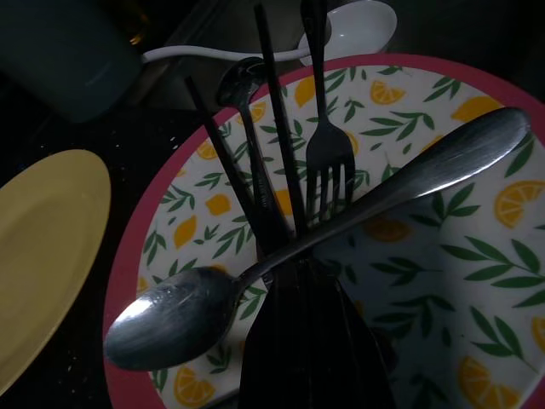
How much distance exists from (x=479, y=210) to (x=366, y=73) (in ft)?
0.303

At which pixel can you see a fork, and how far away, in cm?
(328, 153), 16.8 cm

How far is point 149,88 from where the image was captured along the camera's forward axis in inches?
13.82

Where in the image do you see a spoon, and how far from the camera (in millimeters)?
(293, 249), 121 millimeters

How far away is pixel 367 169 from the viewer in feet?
0.512

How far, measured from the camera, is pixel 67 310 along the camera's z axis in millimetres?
191

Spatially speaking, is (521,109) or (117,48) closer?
(521,109)

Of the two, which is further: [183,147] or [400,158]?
[183,147]

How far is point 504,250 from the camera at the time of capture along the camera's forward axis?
116mm

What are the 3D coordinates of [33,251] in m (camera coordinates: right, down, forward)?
(-0.185, 0.034, 0.256)

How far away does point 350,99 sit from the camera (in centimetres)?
18.0

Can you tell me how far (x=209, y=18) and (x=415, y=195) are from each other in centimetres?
37.4

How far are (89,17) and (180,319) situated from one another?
0.291m

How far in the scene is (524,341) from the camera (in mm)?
100

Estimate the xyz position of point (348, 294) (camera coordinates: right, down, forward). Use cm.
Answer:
(2.8, 3.4, 13.1)

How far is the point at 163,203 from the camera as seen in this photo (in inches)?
7.74

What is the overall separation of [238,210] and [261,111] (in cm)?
6.8

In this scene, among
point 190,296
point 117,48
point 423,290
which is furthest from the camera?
point 117,48

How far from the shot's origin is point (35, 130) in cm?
37.6
